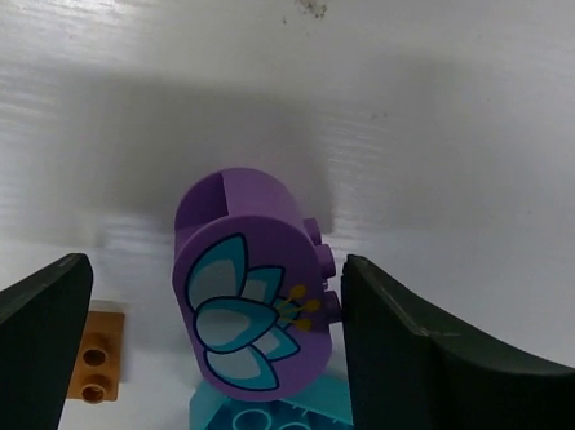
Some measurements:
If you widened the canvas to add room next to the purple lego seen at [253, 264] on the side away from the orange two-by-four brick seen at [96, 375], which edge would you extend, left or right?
Right.
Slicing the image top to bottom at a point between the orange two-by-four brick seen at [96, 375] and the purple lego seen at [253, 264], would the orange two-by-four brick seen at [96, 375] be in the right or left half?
Left.
